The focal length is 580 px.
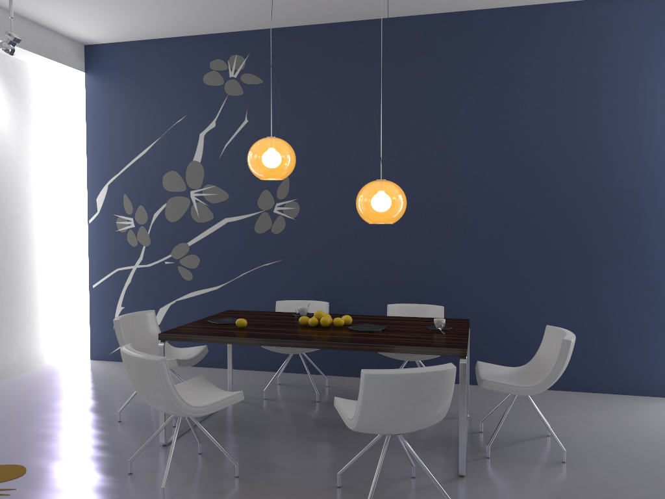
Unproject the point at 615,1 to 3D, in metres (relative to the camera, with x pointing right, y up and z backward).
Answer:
(2.47, 2.16, -5.02)

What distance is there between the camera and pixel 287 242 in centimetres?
586

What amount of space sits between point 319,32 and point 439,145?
1.64 meters

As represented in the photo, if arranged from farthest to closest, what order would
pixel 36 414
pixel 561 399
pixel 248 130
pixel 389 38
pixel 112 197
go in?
pixel 112 197 → pixel 248 130 → pixel 389 38 → pixel 561 399 → pixel 36 414

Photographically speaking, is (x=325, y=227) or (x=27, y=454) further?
(x=325, y=227)

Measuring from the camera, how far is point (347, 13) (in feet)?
17.7

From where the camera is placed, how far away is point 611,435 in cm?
415

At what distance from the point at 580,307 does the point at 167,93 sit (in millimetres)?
4637

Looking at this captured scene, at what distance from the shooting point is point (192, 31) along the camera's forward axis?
232 inches

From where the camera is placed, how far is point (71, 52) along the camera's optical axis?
6.15 meters

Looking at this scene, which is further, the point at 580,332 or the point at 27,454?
the point at 580,332

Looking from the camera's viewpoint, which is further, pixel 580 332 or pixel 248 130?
pixel 248 130

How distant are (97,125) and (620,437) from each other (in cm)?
582

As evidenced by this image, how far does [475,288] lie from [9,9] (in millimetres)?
4813

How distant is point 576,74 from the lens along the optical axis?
5126 millimetres

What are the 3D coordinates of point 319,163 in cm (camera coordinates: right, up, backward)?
(-13, 86, -574)

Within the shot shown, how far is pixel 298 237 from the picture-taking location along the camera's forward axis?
19.1 feet

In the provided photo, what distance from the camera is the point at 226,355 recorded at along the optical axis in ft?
19.9

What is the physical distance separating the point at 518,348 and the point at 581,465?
1.77 m

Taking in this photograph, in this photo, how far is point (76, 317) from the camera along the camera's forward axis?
264 inches

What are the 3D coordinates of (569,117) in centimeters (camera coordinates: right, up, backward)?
(212, 118, -516)

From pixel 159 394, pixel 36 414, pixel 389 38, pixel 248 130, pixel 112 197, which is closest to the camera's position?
pixel 159 394

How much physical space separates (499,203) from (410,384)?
9.75ft
